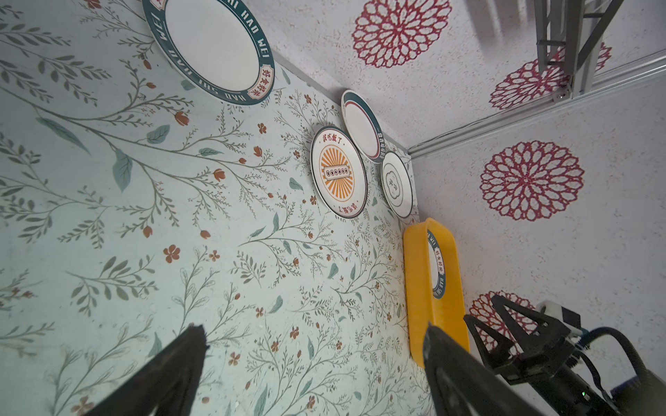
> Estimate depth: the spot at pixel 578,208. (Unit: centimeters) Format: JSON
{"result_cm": 56.5}
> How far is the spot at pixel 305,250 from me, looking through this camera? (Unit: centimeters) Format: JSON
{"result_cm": 38.4}
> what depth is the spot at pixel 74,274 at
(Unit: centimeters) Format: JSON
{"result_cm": 19.5}
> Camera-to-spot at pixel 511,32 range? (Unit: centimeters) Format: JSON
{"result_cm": 44.5}
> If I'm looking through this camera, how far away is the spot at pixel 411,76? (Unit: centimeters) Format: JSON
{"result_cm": 53.9}
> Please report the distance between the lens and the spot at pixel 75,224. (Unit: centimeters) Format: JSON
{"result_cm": 20.1}
